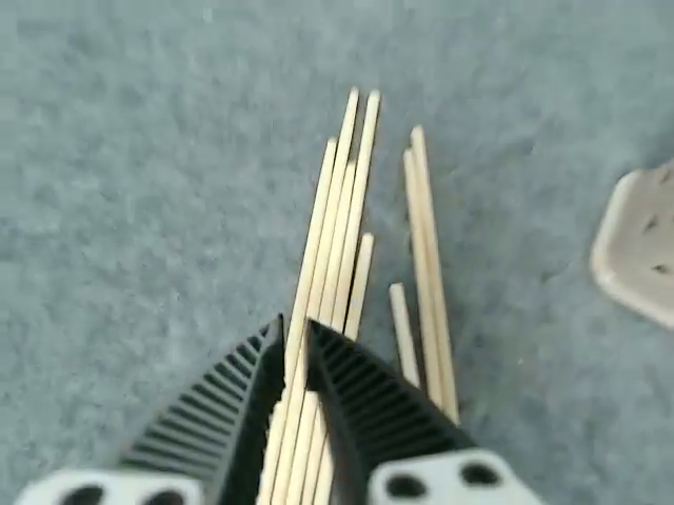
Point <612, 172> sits 9 in from the camera.
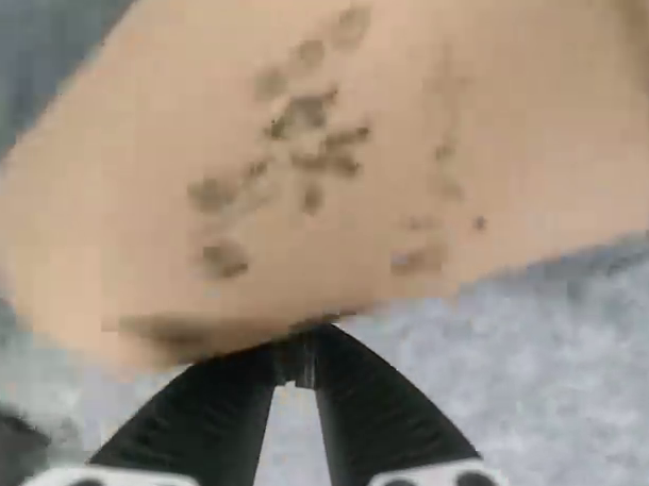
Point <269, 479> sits 6 in from the camera.
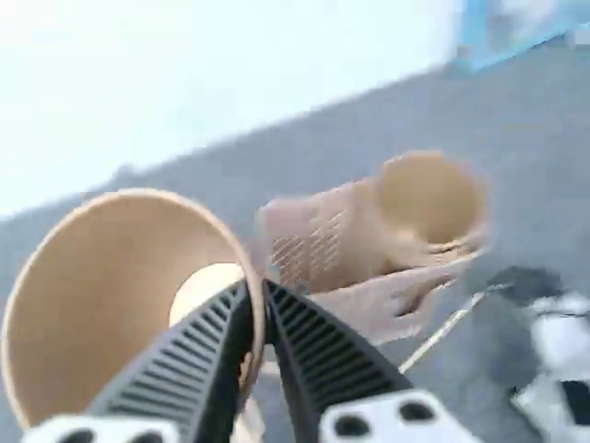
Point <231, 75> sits 19 in from the camera.
